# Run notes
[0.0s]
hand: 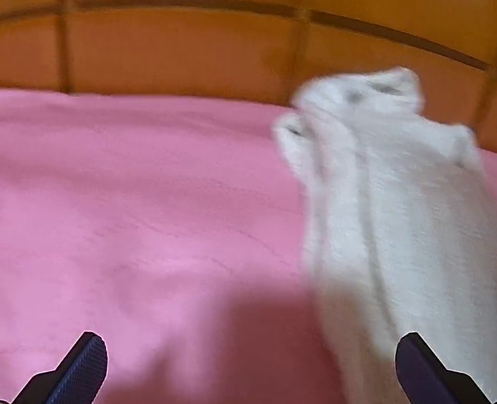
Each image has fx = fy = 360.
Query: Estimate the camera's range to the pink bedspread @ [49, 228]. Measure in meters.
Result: About 0.224 m.
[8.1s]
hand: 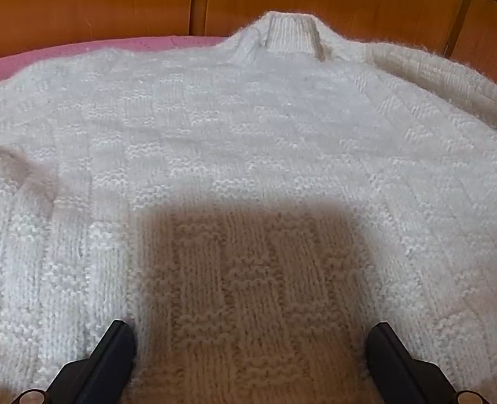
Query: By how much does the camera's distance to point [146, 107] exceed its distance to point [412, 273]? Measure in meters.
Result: That's about 0.075 m.
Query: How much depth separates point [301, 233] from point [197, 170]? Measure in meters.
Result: Point [197, 170] sits 0.022 m further back.
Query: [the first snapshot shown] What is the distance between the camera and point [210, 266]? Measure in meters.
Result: About 0.215 m.
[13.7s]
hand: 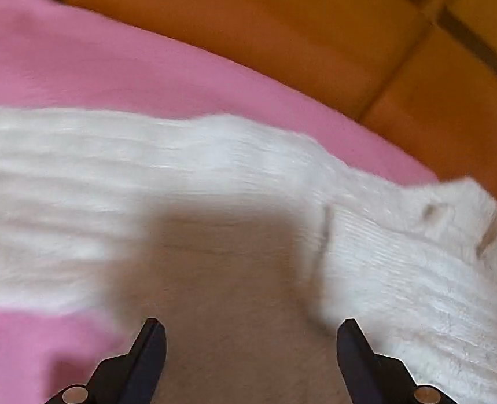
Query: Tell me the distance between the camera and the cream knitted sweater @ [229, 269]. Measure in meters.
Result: I'd say 0.167 m.
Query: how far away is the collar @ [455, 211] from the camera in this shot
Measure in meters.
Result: Estimated at 0.268 m.
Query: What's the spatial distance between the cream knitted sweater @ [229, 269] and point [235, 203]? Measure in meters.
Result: It's about 0.040 m.
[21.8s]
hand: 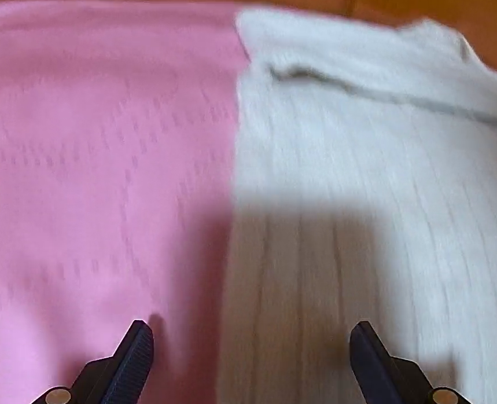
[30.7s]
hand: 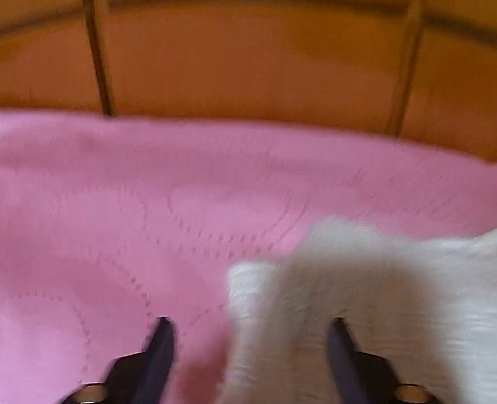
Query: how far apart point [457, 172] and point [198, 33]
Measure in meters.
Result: Looks like 0.355 m.
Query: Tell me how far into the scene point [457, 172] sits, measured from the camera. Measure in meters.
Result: The depth is 0.368 m.
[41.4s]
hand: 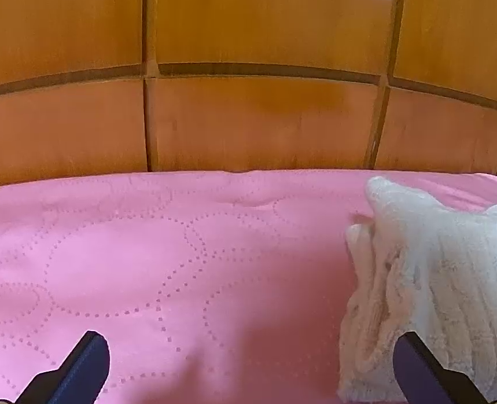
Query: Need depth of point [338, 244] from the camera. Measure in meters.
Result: Around 0.380 m.
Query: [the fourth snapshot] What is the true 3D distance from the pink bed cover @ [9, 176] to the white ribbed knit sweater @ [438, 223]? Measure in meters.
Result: I'd say 0.254 m.
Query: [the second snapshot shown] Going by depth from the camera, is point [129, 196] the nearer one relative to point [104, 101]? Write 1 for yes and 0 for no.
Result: 1
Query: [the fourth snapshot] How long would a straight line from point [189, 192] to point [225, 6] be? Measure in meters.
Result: Close to 0.379 m.
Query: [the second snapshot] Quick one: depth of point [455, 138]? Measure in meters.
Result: It's about 0.198 m away.
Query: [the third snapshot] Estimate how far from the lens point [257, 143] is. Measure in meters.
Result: Approximately 0.225 m.
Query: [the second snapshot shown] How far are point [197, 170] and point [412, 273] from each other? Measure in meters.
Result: About 0.102 m apart.
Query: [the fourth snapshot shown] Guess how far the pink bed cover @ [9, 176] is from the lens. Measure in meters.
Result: Roughly 0.185 m from the viewpoint.
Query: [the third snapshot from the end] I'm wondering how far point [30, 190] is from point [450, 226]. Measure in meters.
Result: They're about 0.240 m apart.
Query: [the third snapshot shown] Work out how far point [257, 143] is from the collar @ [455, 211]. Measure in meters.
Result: The distance is about 0.181 m.
